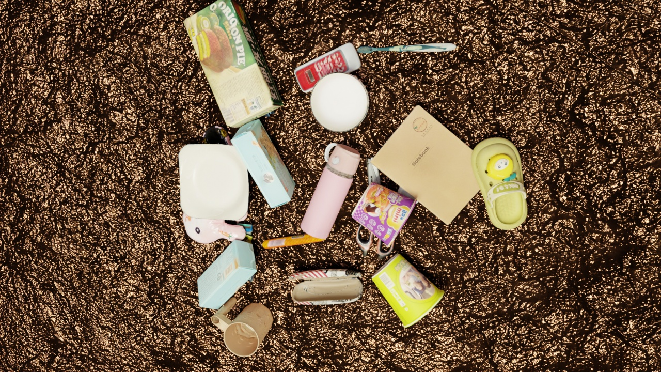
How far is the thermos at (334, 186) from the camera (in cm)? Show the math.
Edge pixels: (346, 145), (315, 237)
Real size across the view ~ 20.7 cm
Apparent size = sqrt((346 - 315)**2 + (237 - 145)**2) = 97 px
Focal length ~ 470 px
Depth = focal length * real size / apparent size = 470 * 20.7 / 97 = 100.3 cm
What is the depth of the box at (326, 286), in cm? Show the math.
Edge pixels: (293, 289), (362, 284)
Real size across the view ~ 15.4 cm
Apparent size = sqrt((362 - 293)**2 + (289 - 284)**2) = 69 px
Depth = focal length * real size / apparent size = 470 * 15.4 / 69 = 104.9 cm
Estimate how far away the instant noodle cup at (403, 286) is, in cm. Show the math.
Edge pixels: (380, 267), (427, 313)
Real size across the view ~ 13.8 cm
Apparent size = sqrt((427 - 380)**2 + (313 - 267)**2) = 66 px
Depth = focal length * real size / apparent size = 470 * 13.8 / 66 = 98.3 cm
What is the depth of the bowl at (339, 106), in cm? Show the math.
Edge pixels: (339, 72), (339, 132)
Real size across the view ~ 12.0 cm
Apparent size = 132 - 72 = 60 px
Depth = focal length * real size / apparent size = 470 * 12.0 / 60 = 94.0 cm
